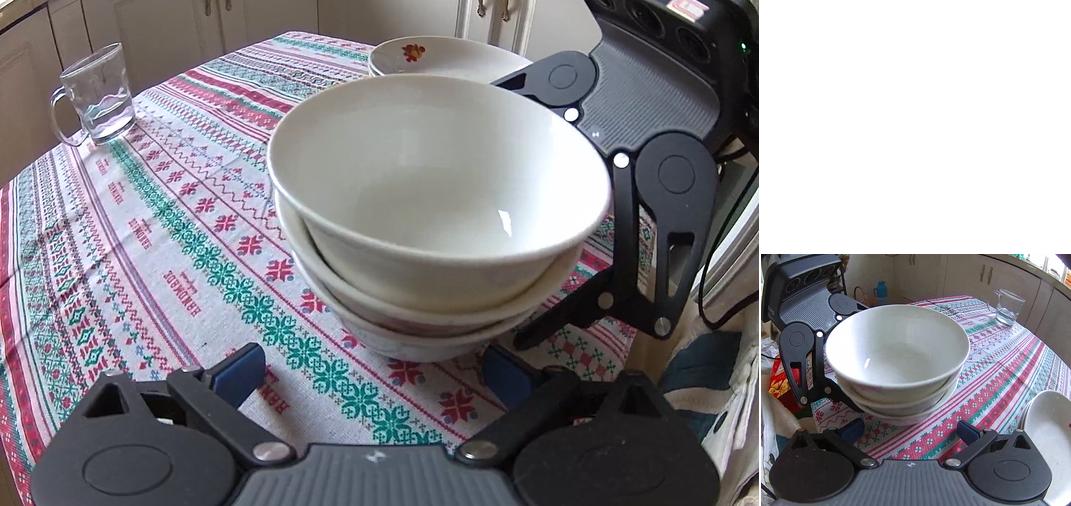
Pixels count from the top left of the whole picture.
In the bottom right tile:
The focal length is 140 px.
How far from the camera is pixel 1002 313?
1.008 feet

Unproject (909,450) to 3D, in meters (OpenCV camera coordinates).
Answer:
(-0.001, 0.064, 0.137)

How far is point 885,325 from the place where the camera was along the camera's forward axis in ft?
0.462

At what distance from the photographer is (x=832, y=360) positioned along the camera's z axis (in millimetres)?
82

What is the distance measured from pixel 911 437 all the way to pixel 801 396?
0.118 m

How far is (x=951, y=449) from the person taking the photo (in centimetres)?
13.7

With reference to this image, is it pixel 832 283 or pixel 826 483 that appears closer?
pixel 826 483

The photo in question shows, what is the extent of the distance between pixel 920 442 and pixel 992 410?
0.337 ft

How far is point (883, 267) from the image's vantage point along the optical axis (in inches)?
49.72

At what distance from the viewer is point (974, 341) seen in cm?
25.7

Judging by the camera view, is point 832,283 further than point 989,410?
Yes

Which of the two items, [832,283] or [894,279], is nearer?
[832,283]

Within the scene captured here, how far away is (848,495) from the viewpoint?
3.3 cm

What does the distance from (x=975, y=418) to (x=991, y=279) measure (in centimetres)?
101.7

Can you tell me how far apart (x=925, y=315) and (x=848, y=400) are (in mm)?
123

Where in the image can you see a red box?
(778,380)

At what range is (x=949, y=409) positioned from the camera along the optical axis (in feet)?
0.550

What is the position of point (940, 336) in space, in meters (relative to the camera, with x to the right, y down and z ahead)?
(0.028, -0.049, 0.132)
